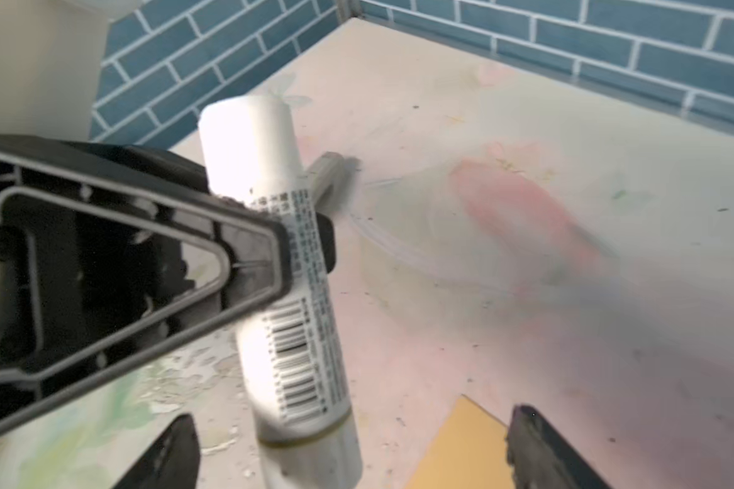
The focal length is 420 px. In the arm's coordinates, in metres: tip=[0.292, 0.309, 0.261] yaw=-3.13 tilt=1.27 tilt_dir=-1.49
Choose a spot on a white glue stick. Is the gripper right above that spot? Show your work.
White glue stick: pixel (290, 352)
Where the gripper would land: (348, 438)
Error right in the picture ≈ -0.010 m
Error up in the picture ≈ 0.013 m
Picture right, in the arm's axes = (cos(yaw), sin(yaw)) = (cos(-3.13), sin(-3.13)) = (-1.000, -0.012)
Picture up, in the arm's axes = (-sin(yaw), cos(yaw)) = (0.012, -1.000)
Move = error right × picture right + error up × picture up = -0.010 × (-1.000, -0.012) + 0.013 × (0.012, -1.000) = (0.010, -0.013) m
New position = tip + move = (0.292, 0.309) + (0.010, -0.013) = (0.302, 0.296) m
Length of the move = √(0.010² + (-0.013)²) = 0.016 m
Lined up (within 0.02 m)? 0.016 < 0.02, so yes
